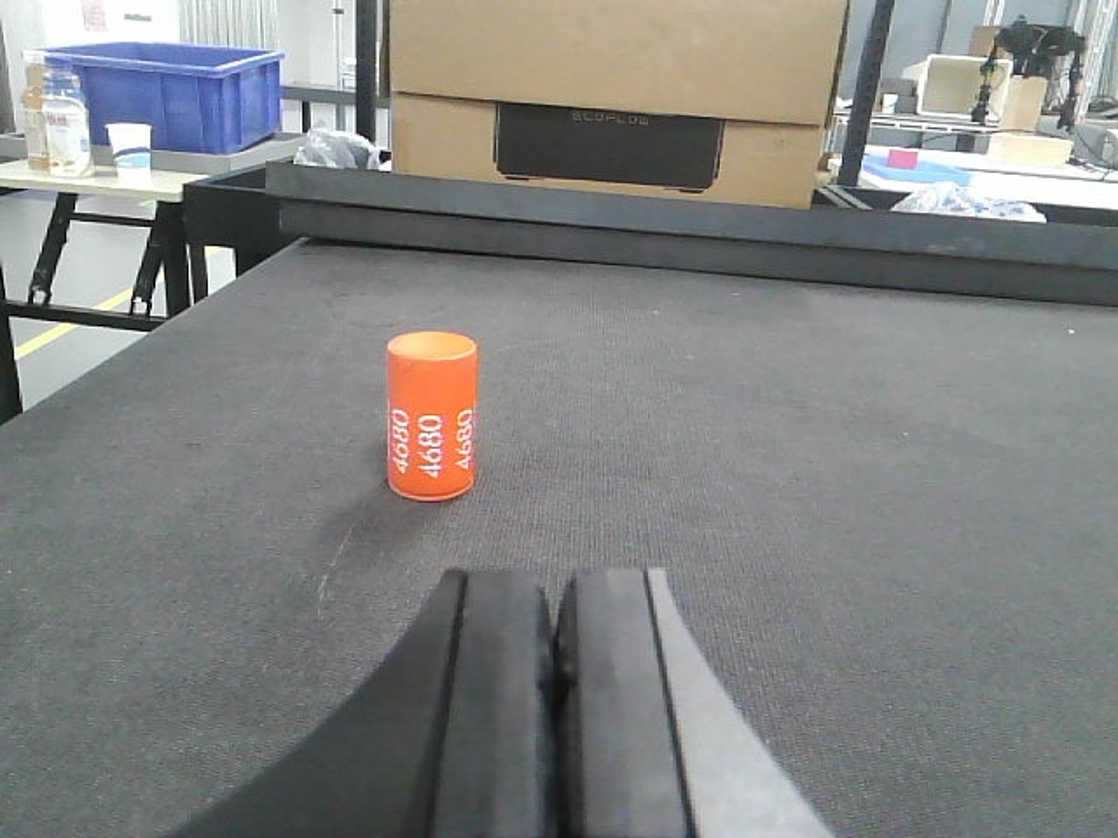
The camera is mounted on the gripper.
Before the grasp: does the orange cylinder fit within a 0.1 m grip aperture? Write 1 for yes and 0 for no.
1
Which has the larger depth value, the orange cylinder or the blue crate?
The blue crate.
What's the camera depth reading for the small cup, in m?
Approximately 1.45 m.
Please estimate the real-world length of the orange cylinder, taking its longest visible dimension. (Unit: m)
Approximately 0.09 m.
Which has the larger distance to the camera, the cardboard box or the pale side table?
The pale side table.
